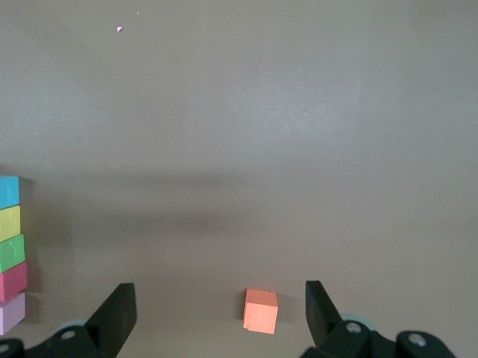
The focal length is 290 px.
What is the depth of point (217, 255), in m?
0.608
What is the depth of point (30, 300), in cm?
63.4
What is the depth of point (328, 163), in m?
0.575
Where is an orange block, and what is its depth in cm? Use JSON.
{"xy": [261, 307], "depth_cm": 56.4}
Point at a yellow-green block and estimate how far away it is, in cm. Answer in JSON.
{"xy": [10, 214], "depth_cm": 57.7}
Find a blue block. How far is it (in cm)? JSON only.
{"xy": [9, 183], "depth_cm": 57.0}
